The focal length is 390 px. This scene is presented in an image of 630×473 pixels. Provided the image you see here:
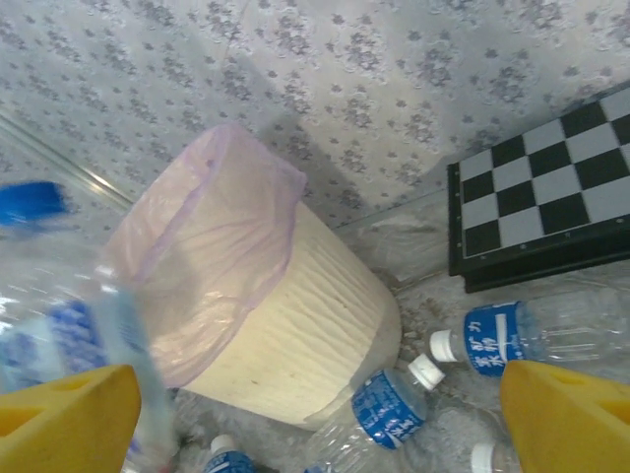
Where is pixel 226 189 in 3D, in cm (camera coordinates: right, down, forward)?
(-7.1, -3.7, 30.5)

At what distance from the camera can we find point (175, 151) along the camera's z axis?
0.673 m

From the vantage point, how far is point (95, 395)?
77 millimetres

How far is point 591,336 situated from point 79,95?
0.746 m

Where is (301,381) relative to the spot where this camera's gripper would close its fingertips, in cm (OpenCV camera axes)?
(-1.6, 10.8, 28.6)

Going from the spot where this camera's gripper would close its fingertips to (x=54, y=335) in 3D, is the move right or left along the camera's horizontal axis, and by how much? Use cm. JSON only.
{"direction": "left", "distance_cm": 12.1}

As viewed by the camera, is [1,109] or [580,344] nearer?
[580,344]

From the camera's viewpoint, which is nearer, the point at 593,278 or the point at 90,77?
the point at 593,278

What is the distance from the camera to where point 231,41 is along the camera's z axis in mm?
482

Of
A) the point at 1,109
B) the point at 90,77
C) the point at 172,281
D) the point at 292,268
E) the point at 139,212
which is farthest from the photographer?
the point at 1,109

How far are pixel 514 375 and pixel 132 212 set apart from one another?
50.0 cm

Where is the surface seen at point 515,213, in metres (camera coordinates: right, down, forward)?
(0.211, -0.025, 0.405)

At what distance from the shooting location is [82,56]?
1.830 ft

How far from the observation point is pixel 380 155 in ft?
1.870

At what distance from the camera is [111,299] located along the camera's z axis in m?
0.187

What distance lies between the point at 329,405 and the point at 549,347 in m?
0.224

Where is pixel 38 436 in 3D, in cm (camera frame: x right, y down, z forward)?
(-4.6, 3.3, 6.3)

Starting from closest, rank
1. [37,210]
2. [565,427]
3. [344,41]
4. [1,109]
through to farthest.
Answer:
1. [565,427]
2. [37,210]
3. [344,41]
4. [1,109]

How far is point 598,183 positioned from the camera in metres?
0.359

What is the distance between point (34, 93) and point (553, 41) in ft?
2.505

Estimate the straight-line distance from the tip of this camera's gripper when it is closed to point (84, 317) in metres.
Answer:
0.139

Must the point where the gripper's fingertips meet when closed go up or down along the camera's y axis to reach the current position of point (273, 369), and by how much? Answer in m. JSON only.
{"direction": "down", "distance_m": 0.087}

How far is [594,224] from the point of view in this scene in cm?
34.0

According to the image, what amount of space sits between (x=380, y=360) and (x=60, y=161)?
718 mm

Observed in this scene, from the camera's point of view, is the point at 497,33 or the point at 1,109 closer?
the point at 497,33

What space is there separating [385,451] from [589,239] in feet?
0.934

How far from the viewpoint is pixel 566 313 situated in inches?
11.54
